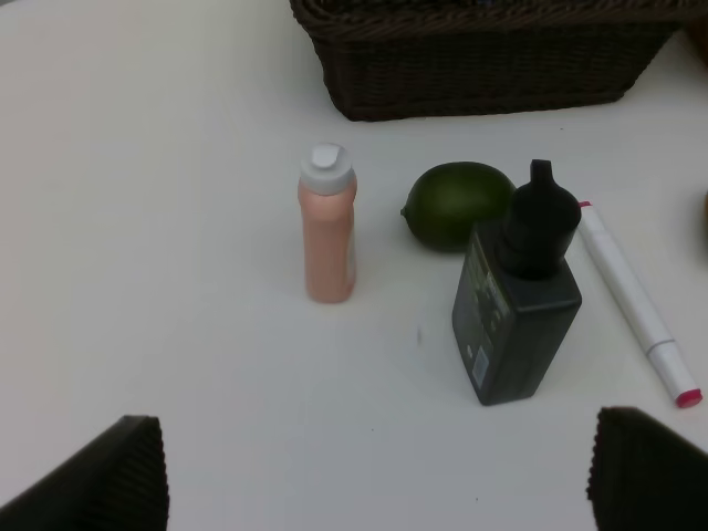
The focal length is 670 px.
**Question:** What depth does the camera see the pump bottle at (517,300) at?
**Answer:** It's 30.9 centimetres away.

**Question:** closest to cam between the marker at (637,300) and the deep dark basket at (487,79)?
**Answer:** The marker is closest.

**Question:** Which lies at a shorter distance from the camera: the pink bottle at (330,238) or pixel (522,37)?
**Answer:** Looks like the pink bottle at (330,238).

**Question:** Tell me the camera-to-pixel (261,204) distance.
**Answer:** About 49.0 centimetres.

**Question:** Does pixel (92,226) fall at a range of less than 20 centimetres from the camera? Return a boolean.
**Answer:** False

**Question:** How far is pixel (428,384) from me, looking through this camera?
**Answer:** 40.3 centimetres.

